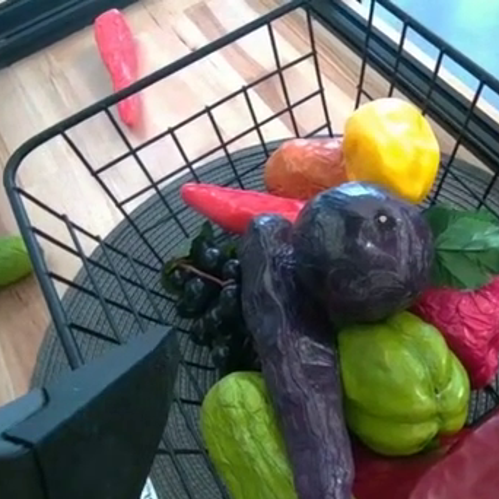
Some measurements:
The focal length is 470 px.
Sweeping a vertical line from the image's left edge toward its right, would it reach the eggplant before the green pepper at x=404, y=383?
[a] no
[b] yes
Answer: [b] yes
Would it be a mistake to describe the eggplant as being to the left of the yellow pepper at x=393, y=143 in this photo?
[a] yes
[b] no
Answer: [b] no
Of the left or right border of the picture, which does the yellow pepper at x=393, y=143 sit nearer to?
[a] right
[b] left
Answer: [a] right
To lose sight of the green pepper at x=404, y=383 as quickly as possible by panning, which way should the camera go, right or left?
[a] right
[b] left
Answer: [b] left
